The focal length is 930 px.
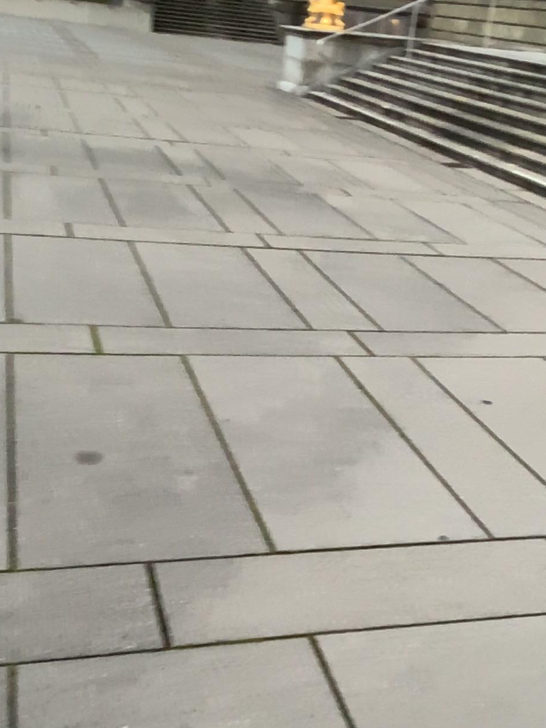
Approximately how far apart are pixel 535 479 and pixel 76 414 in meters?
1.74

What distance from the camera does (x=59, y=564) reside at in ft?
8.56

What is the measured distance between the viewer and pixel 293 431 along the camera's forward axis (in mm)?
3599

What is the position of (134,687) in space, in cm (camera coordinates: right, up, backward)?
(-32, -75, -216)

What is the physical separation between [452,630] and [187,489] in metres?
1.02

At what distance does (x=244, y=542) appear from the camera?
2.82m

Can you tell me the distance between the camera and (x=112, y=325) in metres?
4.51

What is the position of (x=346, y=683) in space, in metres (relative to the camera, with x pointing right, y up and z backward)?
(0.18, -0.78, -2.24)

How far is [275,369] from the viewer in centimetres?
420

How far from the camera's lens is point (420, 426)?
12.4 feet

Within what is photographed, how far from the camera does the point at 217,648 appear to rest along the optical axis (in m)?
2.33

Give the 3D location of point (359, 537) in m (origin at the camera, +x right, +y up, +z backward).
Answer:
(0.27, -0.55, -2.91)

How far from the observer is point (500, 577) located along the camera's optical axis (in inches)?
109

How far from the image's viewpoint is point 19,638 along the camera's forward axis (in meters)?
2.29
